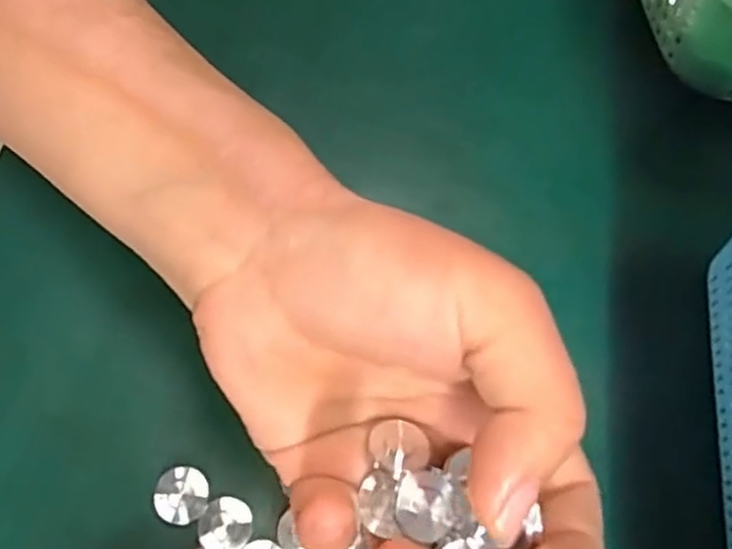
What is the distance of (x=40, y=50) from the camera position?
0.19m

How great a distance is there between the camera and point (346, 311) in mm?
150

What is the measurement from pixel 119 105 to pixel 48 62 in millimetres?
31

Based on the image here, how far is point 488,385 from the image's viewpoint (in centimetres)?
14.6

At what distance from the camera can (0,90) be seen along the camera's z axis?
200 millimetres

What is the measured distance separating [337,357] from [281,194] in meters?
0.04

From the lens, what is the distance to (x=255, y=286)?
160mm

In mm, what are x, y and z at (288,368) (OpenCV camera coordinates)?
(-19, 21, 166)

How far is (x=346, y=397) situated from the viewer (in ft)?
0.58

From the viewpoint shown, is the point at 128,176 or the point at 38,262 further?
the point at 38,262

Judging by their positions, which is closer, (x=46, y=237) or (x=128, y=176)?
(x=128, y=176)

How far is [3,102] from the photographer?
0.20 metres

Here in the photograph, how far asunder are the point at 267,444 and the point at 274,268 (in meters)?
0.05

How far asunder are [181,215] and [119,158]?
0.094 feet

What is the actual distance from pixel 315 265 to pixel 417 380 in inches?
1.78

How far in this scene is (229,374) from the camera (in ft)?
0.55

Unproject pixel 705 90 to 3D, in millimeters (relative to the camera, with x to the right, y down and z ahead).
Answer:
(137, -76, 279)

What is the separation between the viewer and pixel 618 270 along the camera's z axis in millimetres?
290

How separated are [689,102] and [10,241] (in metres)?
0.27

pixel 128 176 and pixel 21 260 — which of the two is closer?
pixel 128 176

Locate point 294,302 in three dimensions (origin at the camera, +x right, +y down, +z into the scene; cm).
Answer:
(-1.6, 0.6, 15.6)
